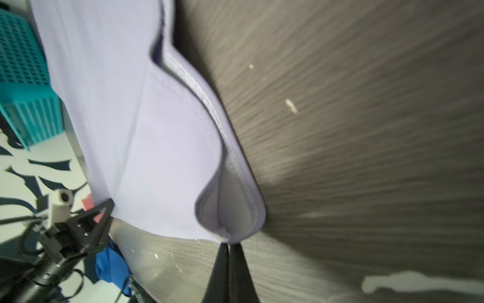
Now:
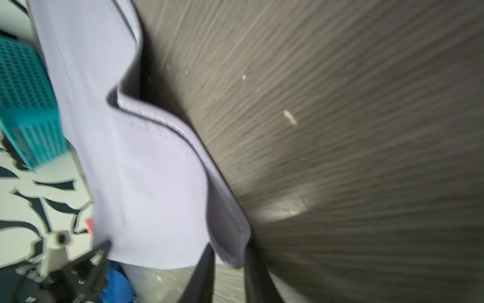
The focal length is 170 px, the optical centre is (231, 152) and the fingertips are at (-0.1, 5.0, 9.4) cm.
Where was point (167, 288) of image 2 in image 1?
[164, 265]
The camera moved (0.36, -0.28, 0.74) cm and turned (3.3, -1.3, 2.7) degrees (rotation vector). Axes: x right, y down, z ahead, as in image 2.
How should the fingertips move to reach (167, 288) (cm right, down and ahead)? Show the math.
Match in image 1: (164, 265)
Lens distortion: small
Without the rotation = (164, 265) rotated by (-3.3, 1.3, -2.7) degrees = (172, 282)
Shift in y = 282 - 288 = -6 px, too small to triangulate
Depth ≈ 24.0 cm
Right of the camera ≈ -9.0 cm
Down from the camera ≈ 18.0 cm
From the fingertips = (right, down, depth) - fingertips = (-9.0, 18.0, 24.0) - (-0.1, 5.0, 9.4) = (-8.9, 13.0, 14.6) cm
Between the fingers? no
